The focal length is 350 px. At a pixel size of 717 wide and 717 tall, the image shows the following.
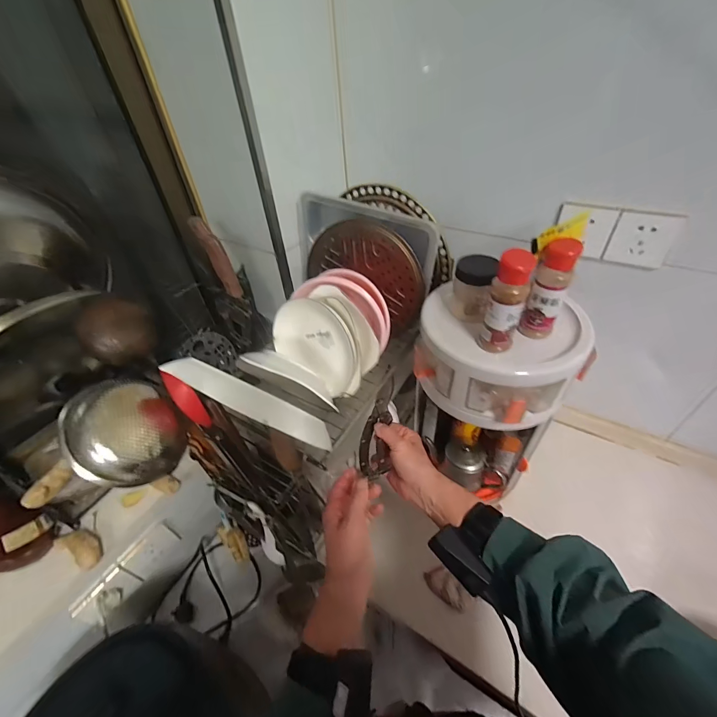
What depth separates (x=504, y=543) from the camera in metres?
0.380

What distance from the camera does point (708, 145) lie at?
59.4 centimetres

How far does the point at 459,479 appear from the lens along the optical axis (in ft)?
2.383

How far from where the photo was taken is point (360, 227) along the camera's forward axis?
23.86 inches

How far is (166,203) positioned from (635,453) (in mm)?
1081

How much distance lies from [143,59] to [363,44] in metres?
0.365

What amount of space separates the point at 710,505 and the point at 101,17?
1.263m

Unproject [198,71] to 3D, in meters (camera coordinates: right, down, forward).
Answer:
(-0.259, -0.465, 0.563)

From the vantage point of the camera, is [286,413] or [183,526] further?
[183,526]

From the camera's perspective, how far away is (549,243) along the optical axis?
1.372 feet

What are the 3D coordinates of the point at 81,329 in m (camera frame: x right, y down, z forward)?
(-0.350, -0.037, 0.440)

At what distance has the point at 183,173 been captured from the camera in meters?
0.650

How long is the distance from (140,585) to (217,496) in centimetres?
31.4

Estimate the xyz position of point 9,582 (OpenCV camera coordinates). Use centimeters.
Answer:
(-53.0, 34.1, 53.0)

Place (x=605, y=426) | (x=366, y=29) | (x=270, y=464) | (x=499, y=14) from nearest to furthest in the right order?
(x=270, y=464) → (x=499, y=14) → (x=366, y=29) → (x=605, y=426)

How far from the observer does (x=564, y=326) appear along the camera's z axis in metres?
0.481

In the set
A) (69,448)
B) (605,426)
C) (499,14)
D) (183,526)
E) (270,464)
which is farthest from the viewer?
(605,426)

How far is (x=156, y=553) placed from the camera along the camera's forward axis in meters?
0.646

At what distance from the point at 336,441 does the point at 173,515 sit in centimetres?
40.3

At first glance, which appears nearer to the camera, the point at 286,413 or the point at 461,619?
the point at 286,413

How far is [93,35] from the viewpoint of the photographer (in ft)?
1.586

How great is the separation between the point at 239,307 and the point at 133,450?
32.4 centimetres

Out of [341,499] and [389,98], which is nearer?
[341,499]
